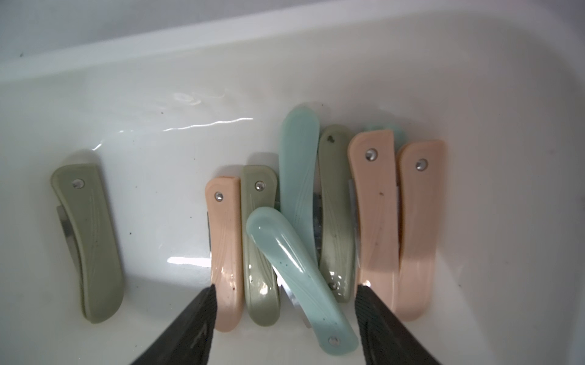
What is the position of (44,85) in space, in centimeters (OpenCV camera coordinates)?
(-15.8, -5.9, 13.4)

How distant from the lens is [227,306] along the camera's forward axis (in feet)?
0.44

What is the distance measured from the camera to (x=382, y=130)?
0.336 ft

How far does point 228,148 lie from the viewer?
0.13 metres

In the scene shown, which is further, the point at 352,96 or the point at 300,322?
the point at 300,322

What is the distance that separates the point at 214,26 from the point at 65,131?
0.396ft

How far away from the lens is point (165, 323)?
15.2cm

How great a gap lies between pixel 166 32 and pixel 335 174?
126 mm

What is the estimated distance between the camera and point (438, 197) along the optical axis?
10.5 cm

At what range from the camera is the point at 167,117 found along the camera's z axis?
129mm

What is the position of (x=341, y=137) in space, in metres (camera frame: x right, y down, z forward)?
(0.030, -0.023, 0.111)

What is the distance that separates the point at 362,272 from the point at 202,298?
0.08m

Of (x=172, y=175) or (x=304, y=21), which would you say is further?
(x=172, y=175)

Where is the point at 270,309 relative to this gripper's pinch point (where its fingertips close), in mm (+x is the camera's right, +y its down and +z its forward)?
(-10, 26, 38)

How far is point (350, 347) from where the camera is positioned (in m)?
0.12

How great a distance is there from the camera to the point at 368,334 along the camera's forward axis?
3.23 inches

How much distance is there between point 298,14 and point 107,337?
0.23 metres

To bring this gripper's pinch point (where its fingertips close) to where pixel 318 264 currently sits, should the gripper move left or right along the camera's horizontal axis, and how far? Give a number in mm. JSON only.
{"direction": "right", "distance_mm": 20}

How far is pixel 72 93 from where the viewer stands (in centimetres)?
13.3

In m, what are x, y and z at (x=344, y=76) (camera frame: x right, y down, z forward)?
(0.033, -0.056, 0.115)

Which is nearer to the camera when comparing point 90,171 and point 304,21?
point 304,21

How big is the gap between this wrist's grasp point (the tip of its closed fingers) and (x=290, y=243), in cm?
2.7

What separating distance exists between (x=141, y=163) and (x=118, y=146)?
0.060ft

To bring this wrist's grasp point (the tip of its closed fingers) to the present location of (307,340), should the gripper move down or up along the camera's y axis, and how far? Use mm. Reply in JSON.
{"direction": "down", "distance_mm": 47}

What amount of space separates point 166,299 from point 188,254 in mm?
39
